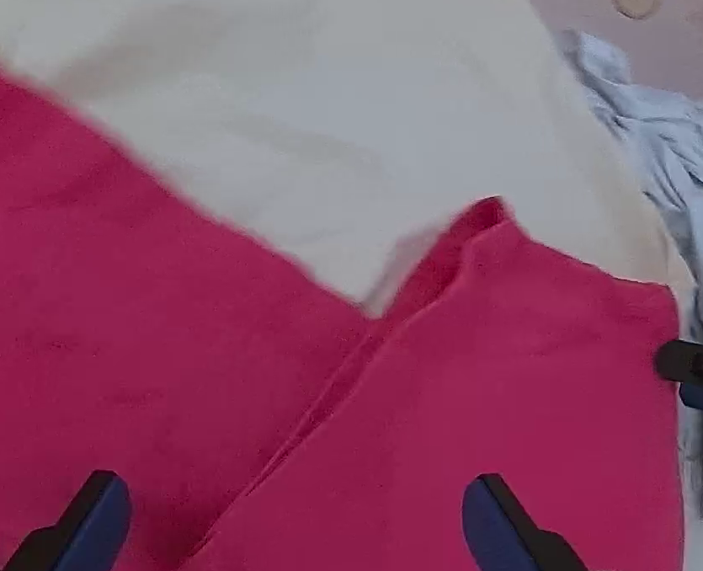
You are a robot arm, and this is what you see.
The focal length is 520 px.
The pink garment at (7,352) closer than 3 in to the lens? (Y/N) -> N
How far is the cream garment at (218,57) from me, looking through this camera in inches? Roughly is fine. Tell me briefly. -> 7 in from the camera.
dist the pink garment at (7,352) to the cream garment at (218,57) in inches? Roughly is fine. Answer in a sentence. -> I'd say 5 in.
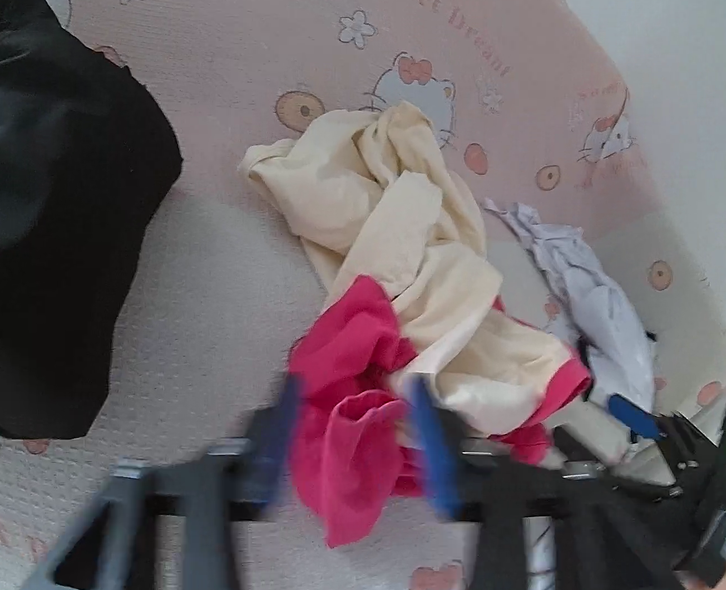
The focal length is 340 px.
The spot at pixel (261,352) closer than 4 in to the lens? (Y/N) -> N
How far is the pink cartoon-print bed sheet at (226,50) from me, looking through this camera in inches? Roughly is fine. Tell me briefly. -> 12 in from the camera.
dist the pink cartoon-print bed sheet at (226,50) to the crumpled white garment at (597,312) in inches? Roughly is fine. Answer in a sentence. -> I'd say 24 in.
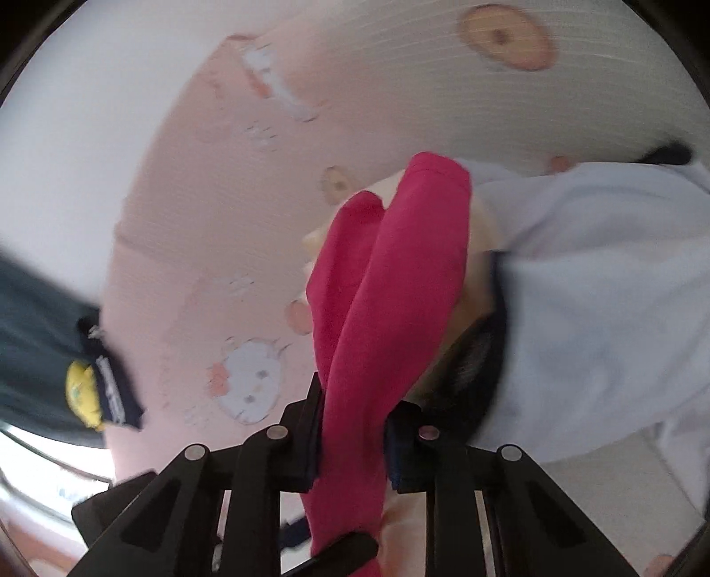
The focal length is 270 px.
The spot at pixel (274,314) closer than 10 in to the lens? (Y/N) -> N
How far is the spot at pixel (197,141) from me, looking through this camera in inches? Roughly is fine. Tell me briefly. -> 13 in from the camera.
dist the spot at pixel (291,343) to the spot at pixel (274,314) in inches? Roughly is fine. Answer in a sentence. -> I'd say 2 in.
